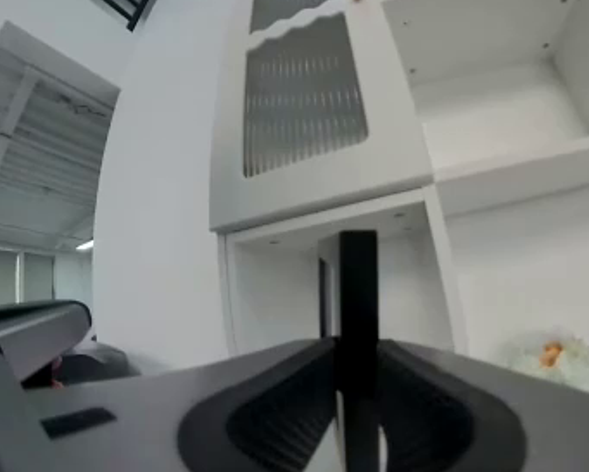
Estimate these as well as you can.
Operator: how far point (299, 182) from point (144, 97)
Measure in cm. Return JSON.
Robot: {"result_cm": 123.8}
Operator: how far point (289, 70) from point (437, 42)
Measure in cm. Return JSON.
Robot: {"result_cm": 29.7}
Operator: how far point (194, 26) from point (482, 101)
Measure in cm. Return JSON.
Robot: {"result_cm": 132.6}
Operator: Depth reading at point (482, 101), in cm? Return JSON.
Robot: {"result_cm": 42.1}
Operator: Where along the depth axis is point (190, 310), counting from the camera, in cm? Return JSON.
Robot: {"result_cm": 73.9}
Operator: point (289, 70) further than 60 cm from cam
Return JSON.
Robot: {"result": false}
